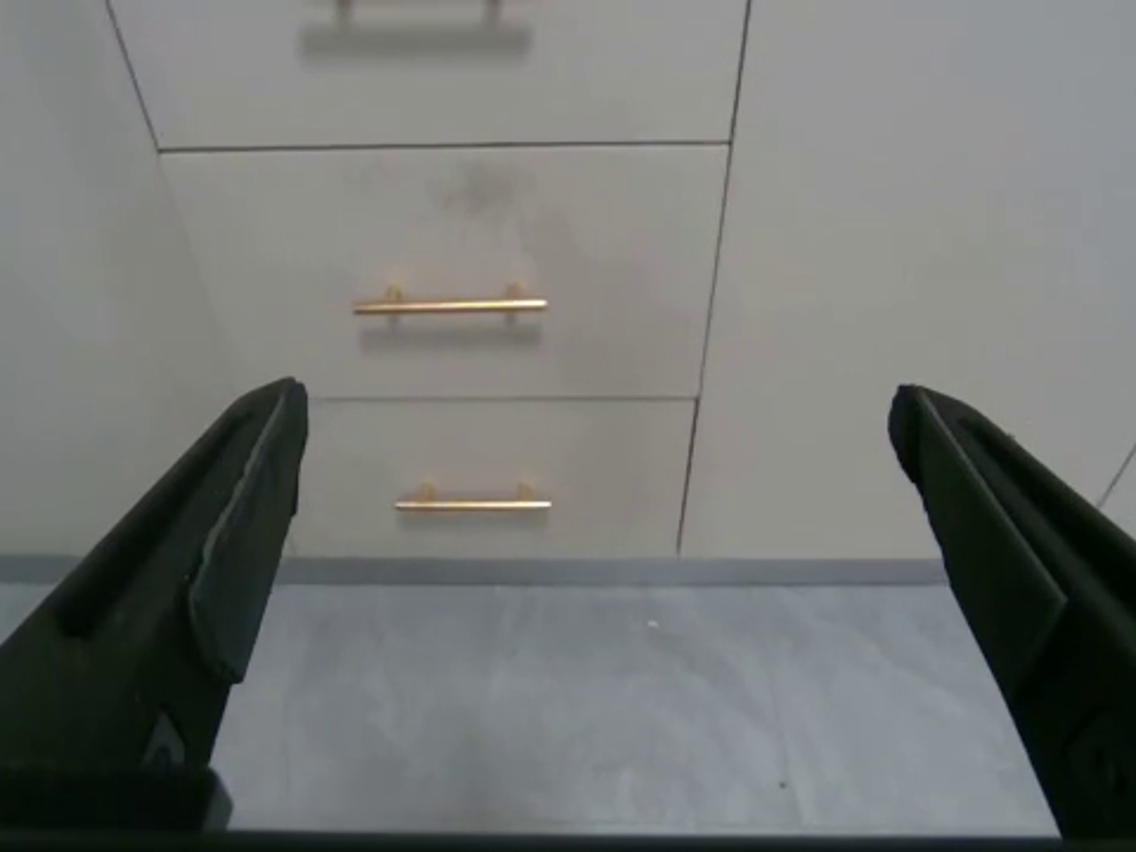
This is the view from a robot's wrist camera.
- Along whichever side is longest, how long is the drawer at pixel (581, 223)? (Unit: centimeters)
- Estimated 39.7 centimeters.
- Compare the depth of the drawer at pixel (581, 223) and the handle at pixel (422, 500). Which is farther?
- My answer is the handle.
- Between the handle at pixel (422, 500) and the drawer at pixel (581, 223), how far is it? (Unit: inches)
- My estimate is 13.3 inches.
